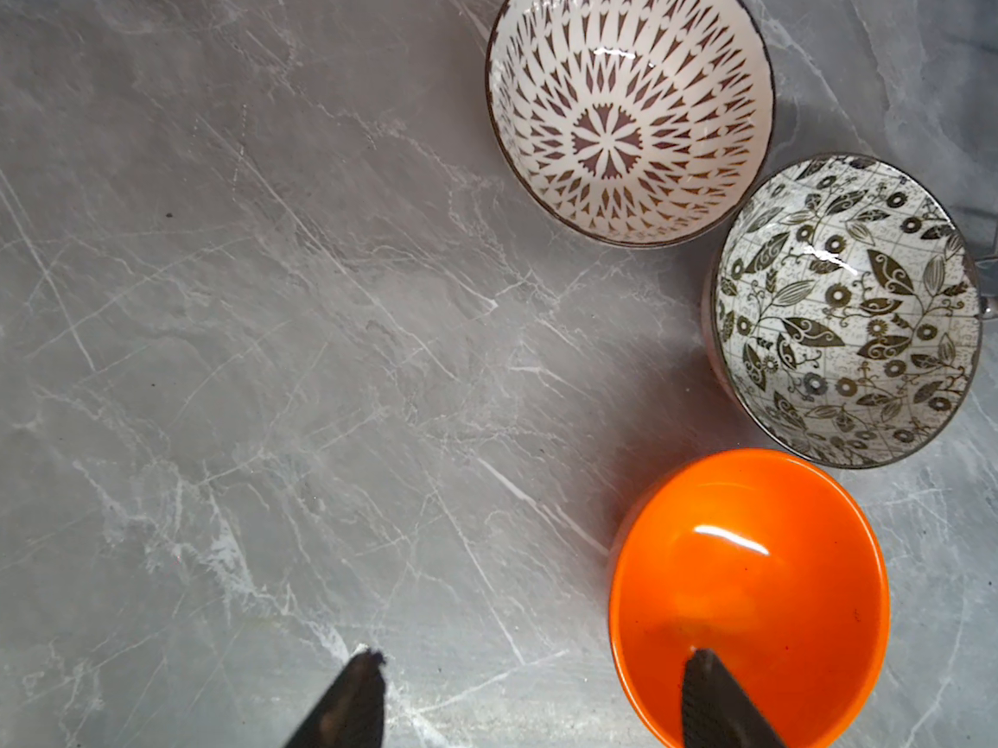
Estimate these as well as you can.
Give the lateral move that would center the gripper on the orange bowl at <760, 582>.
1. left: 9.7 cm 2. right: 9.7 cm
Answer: 2
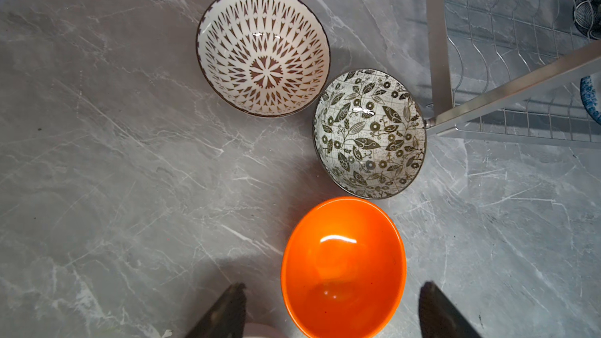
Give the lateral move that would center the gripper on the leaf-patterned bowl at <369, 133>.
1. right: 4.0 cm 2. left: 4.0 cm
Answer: 1
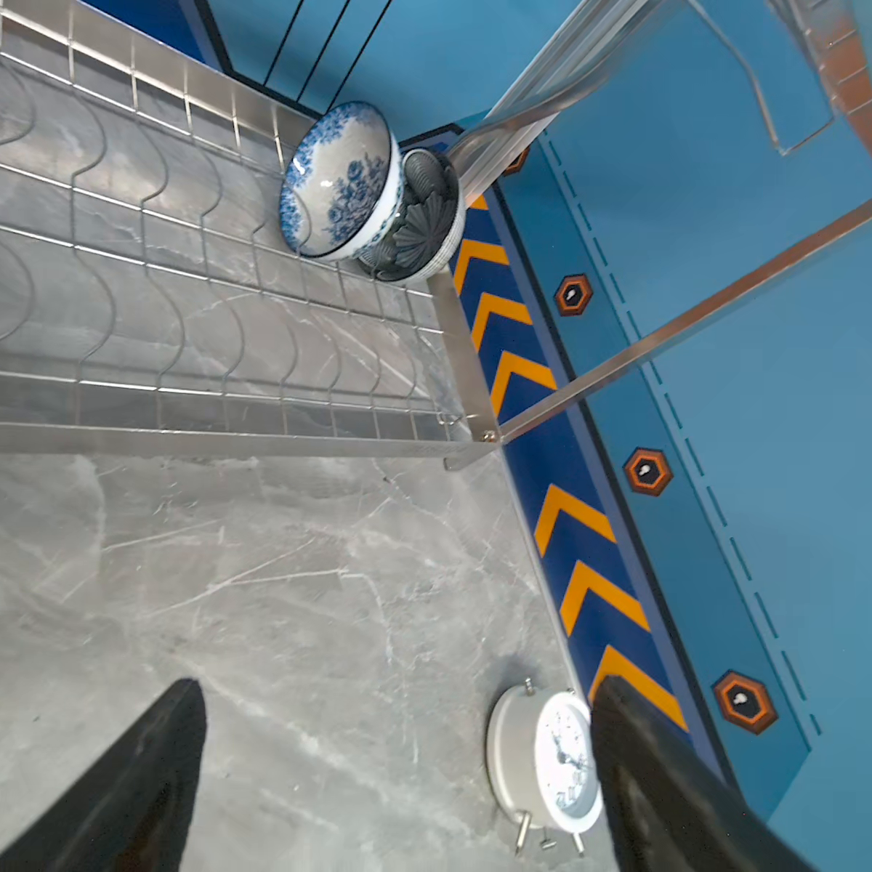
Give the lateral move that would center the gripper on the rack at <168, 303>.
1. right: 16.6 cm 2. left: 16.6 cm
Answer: 2
